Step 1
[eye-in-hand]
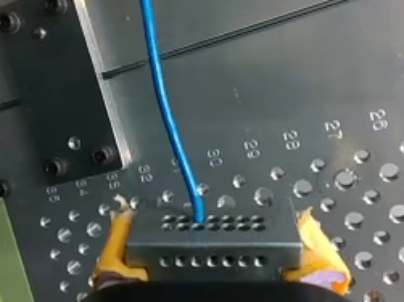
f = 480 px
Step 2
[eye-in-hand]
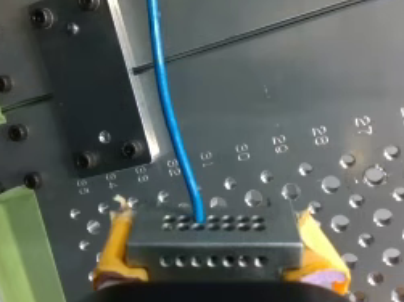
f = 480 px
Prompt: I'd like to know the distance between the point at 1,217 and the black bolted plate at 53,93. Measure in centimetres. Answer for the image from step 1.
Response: 8.7

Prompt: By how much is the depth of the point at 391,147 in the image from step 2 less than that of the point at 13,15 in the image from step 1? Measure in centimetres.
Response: 3.4

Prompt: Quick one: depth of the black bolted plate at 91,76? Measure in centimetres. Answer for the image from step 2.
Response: 26.5

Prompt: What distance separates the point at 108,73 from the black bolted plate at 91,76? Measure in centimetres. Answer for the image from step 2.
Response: 1.1

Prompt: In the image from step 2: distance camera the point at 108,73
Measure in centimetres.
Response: 26.1

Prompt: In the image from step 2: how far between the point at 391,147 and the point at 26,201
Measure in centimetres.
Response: 21.2

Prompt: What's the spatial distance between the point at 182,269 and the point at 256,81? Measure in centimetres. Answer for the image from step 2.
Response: 14.8

